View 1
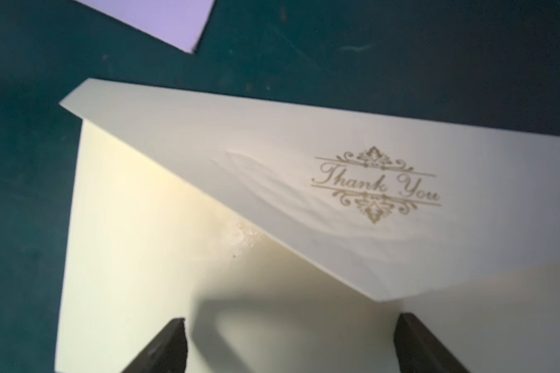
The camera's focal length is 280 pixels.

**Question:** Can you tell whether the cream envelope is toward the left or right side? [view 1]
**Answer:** Right.

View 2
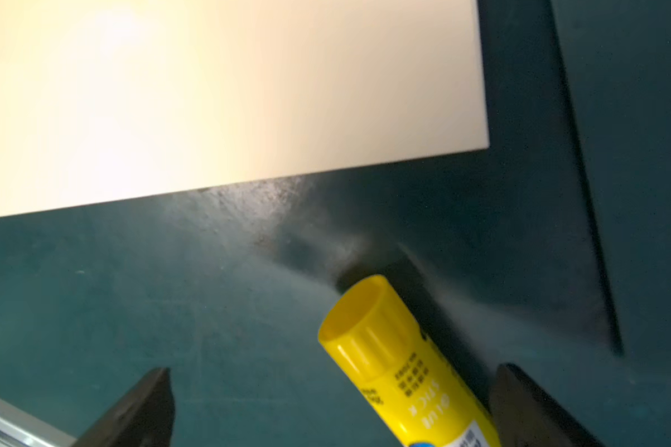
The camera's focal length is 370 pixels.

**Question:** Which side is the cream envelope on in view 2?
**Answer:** Left.

